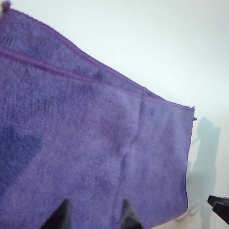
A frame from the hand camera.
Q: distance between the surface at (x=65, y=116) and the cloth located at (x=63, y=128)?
0.8 cm.
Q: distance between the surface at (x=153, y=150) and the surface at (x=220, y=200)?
13.0 cm.
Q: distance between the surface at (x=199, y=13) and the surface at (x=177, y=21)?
6.2 cm.
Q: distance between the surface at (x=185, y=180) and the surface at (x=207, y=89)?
14.5 cm.
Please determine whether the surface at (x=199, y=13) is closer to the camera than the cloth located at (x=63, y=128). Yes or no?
No.
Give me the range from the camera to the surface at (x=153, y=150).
26.0 cm.
